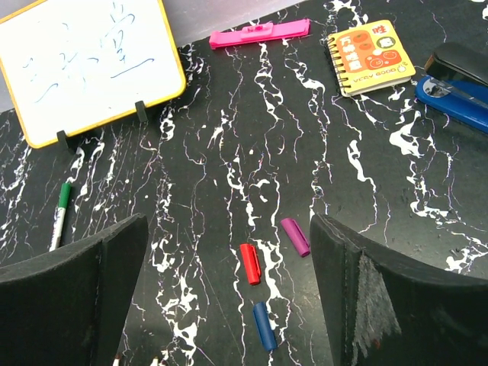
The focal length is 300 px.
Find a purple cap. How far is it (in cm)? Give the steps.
Location: (290, 225)
Edge pixels: (286, 218), (307, 254)
Size in pixels = √((307 − 286)² + (254 − 218)²) = 42 px
Real size ≈ 4.3 cm
Distance = focal length × real size / size in pixels = 300 × 4.3 / 42 = 30.7 cm
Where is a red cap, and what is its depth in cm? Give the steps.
Location: (248, 251)
Edge pixels: (246, 243), (256, 283)
Size in pixels = √((256 − 246)² + (283 − 243)²) = 41 px
Real size ≈ 4.2 cm
Distance = focal length × real size / size in pixels = 300 × 4.2 / 41 = 30.7 cm
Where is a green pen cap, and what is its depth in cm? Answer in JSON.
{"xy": [66, 187], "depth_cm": 45.7}
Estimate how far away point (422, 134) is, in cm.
31.5
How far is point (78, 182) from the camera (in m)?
0.465
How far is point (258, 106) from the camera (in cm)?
40.8
